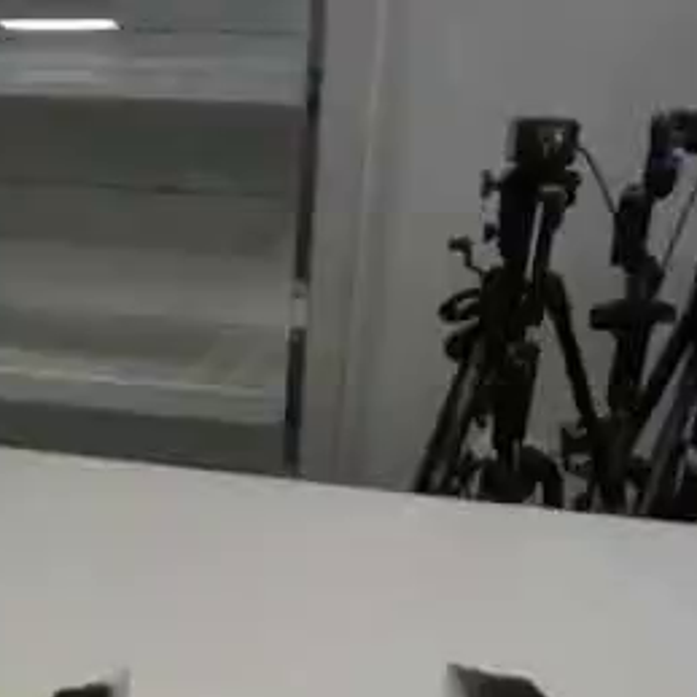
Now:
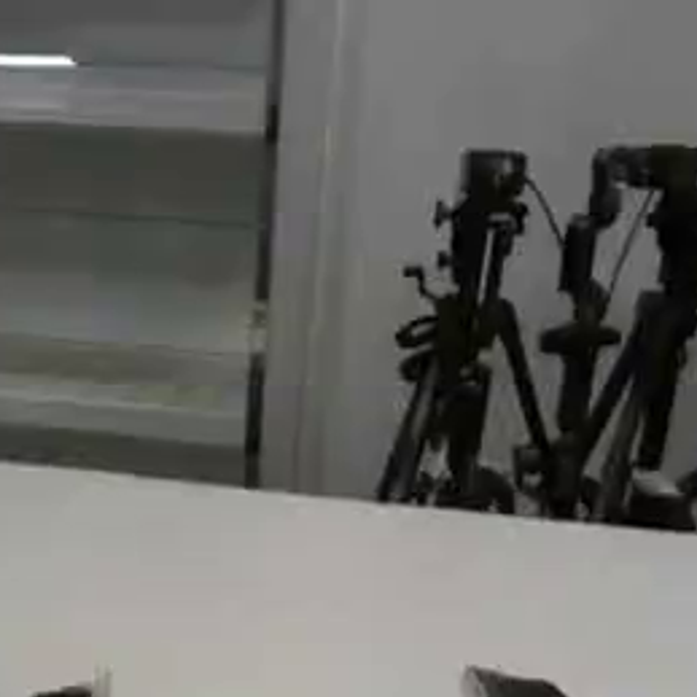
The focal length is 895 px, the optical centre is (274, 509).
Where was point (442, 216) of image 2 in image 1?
[489, 187]
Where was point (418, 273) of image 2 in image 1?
[464, 246]
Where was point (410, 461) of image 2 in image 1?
[454, 440]
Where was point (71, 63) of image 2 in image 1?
[116, 28]
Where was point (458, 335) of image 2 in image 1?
[505, 311]
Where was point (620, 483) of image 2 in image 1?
[672, 461]
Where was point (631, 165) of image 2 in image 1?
[690, 130]
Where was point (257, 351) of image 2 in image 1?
[297, 325]
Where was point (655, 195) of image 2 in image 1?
out of view
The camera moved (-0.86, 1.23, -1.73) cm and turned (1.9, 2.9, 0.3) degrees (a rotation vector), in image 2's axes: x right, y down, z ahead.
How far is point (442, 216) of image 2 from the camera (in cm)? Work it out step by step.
In image 1: (489, 187)
Lens distortion: small
Corrected for the turn = (489, 187) rotated by (-1.9, -2.9, -0.3) degrees = (438, 222)
Disparity in y = 222 - 216 = 6 px, too small to triangulate
Depth ≈ 116.5 cm
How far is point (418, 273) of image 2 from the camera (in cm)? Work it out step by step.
In image 1: (464, 246)
Lens distortion: small
Corrected for the turn = (464, 246) rotated by (-1.9, -2.9, -0.3) degrees = (414, 279)
Disparity in y = 279 - 273 = 6 px, too small to triangulate
Depth ≈ 121.0 cm
